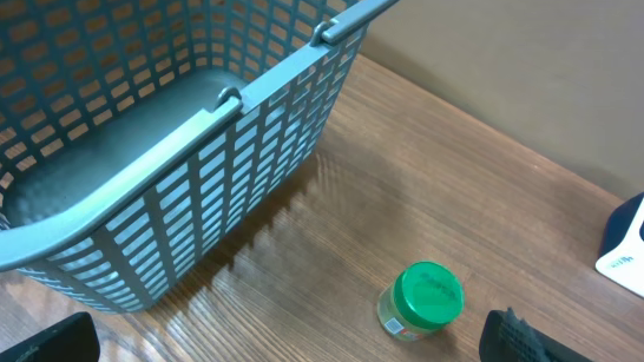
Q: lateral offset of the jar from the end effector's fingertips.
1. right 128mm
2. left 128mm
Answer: 1
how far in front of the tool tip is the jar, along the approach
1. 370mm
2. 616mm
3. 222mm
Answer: 3
